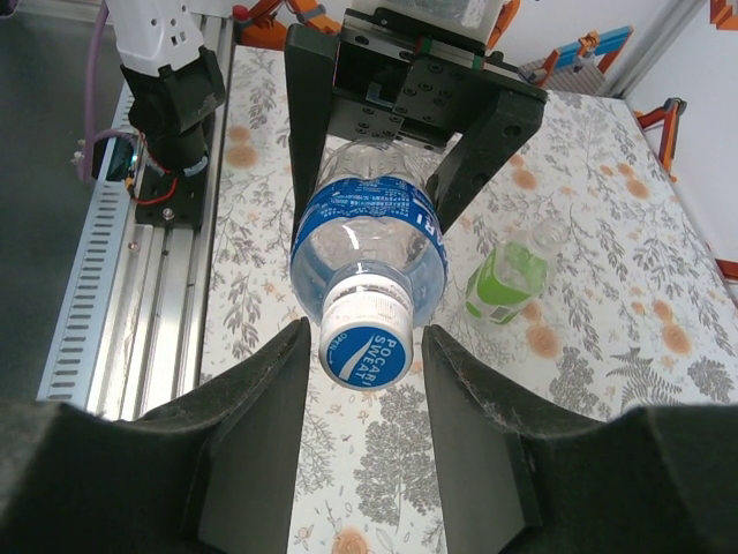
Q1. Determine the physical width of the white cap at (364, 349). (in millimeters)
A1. 28 mm

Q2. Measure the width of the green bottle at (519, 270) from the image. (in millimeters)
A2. 60 mm

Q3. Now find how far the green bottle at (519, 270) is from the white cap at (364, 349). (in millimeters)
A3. 330 mm

